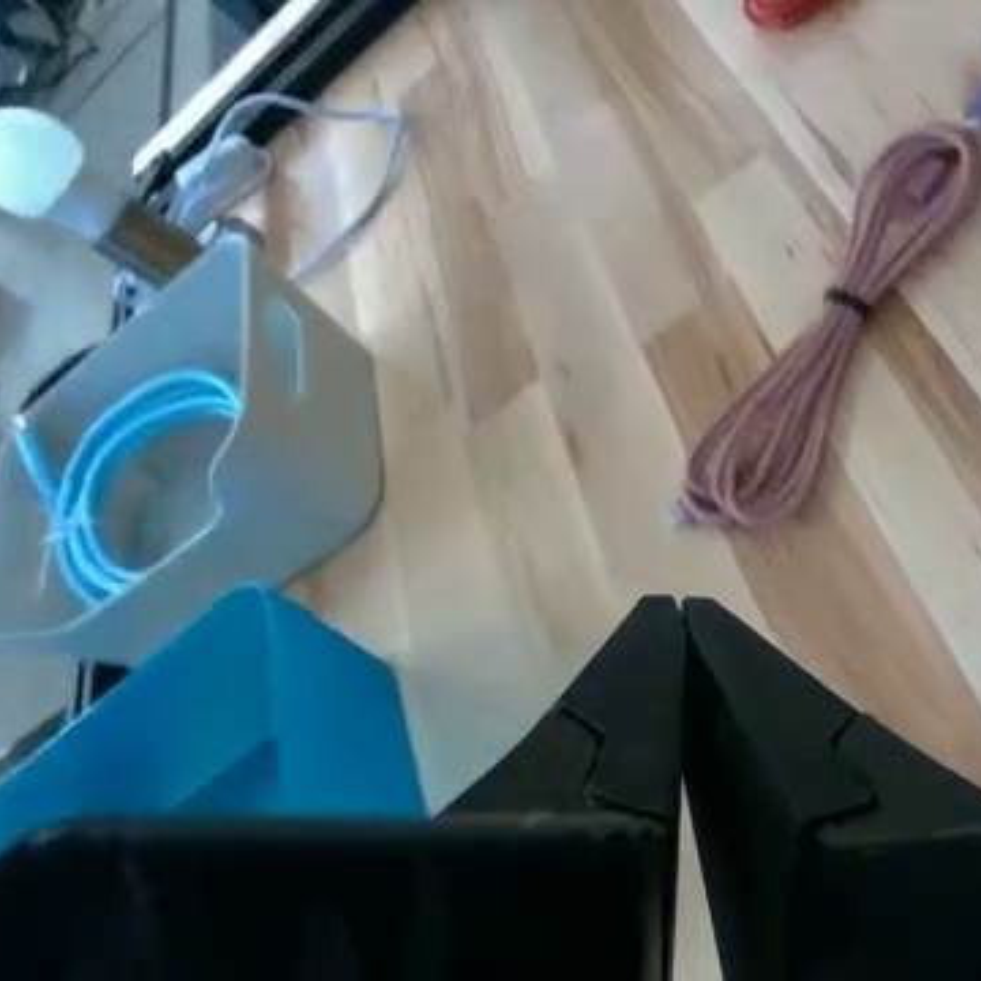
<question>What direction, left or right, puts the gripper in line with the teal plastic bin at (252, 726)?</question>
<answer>left</answer>
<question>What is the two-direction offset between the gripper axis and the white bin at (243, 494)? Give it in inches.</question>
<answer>left 6.2 inches, then down 2.5 inches</answer>
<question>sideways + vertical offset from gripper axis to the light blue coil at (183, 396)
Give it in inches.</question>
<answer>left 9.1 inches, then down 1.9 inches</answer>
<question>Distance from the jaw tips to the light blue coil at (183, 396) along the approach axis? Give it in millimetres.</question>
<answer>343 millimetres</answer>
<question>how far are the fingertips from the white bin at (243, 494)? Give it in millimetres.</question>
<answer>287 millimetres</answer>
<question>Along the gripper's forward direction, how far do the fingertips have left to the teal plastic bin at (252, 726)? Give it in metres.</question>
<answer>0.217 metres</answer>
